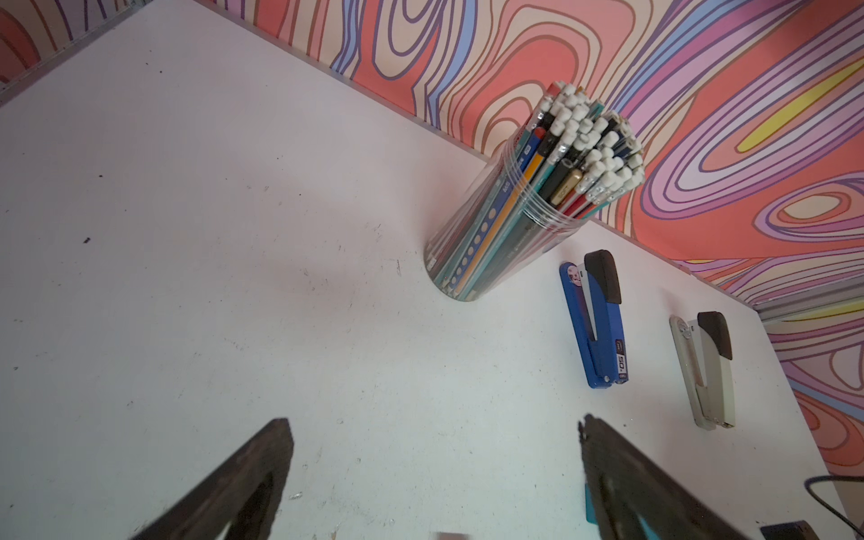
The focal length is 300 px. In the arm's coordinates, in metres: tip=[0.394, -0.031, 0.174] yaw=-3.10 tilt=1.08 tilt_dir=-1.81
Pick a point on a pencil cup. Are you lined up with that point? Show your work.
Pencil cup: pixel (514, 224)
Where the gripper would land, going straight down: (333, 449)
Error right in the image ≈ 0.083 m
Error up in the image ≈ 0.132 m
Image right, in the arm's axes = (cos(yaw), sin(yaw)) = (cos(-3.10), sin(-3.10)) = (-0.999, -0.042)
Image up, in the arm's axes = (-sin(yaw), cos(yaw)) = (0.042, -0.999)
Move = error right × image right + error up × image up = 0.083 × (-0.999, -0.042) + 0.132 × (0.042, -0.999) = (-0.077, -0.135) m
New position = tip + move = (0.394, -0.031) + (-0.077, -0.135) = (0.317, -0.166) m
Length of the move = √((-0.077)² + (-0.135)²) = 0.155 m
Lined up (within 0.02 m)? 0.155 ≥ 0.02, so no
